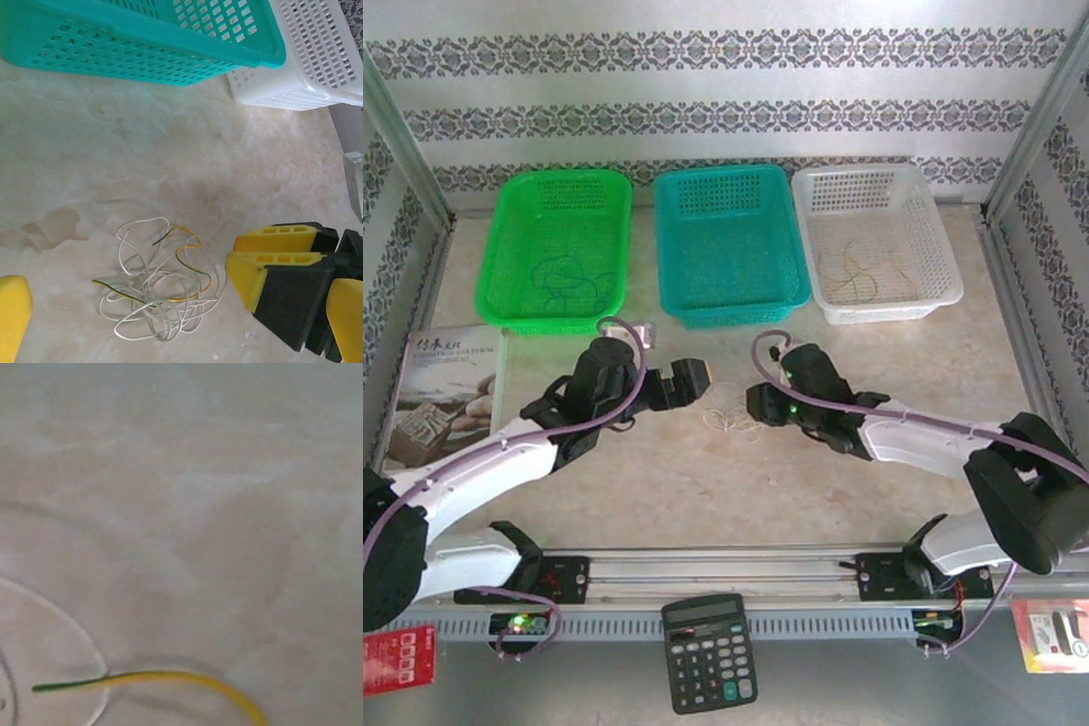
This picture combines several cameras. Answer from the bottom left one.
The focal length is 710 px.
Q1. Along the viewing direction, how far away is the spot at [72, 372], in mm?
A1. ~179 millimeters

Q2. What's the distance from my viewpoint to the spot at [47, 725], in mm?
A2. ~154 millimeters

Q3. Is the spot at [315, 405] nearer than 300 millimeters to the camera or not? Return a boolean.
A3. True

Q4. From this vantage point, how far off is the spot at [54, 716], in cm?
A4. ~15.4 centimeters

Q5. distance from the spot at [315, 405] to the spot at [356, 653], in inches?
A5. ~2.1 inches

